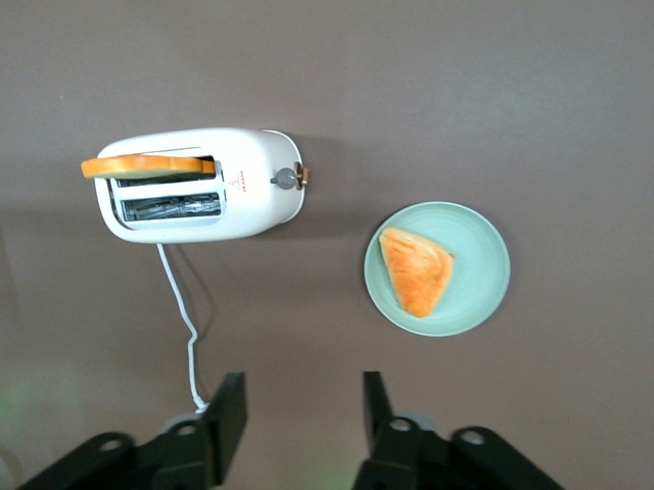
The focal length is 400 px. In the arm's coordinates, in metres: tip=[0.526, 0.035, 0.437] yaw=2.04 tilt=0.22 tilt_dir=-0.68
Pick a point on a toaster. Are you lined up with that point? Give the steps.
Toaster: pixel (252, 193)
Where the gripper would land: (384, 218)
Error right in the image: about -0.134 m
Error up in the image: about 0.050 m
Image right, in the arm's axes = (cos(yaw), sin(yaw)) = (cos(2.04), sin(2.04)) = (-0.452, 0.892)
Image up, in the arm's axes = (-sin(yaw), cos(yaw)) = (-0.892, -0.452)
Move = error right * image right + error up * image up = -0.134 * (-0.452, 0.892) + 0.050 * (-0.892, -0.452) = (0.016, -0.142) m
Target = tip + move = (0.526, 0.035) + (0.016, -0.142) = (0.542, -0.107) m
Length of the move = sqrt(0.016^2 + (-0.142)^2) = 0.143 m
Lined up (within 0.02 m)? 0.143 >= 0.02, so no
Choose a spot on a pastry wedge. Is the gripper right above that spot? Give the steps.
Pastry wedge: pixel (419, 264)
Where the gripper would land: (384, 218)
Error right in the image: about 0.050 m
Error up in the image: about -0.056 m
Image right, in the arm's axes = (cos(yaw), sin(yaw)) = (cos(2.04), sin(2.04)) = (-0.452, 0.892)
Image up, in the arm's axes = (-sin(yaw), cos(yaw)) = (-0.892, -0.452)
Move = error right * image right + error up * image up = 0.050 * (-0.452, 0.892) + (-0.056) * (-0.892, -0.452) = (0.027, 0.070) m
Target = tip + move = (0.526, 0.035) + (0.027, 0.070) = (0.553, 0.105) m
Length of the move = sqrt(0.027^2 + 0.070^2) = 0.075 m
Lined up (within 0.02 m)? 0.075 >= 0.02, so no
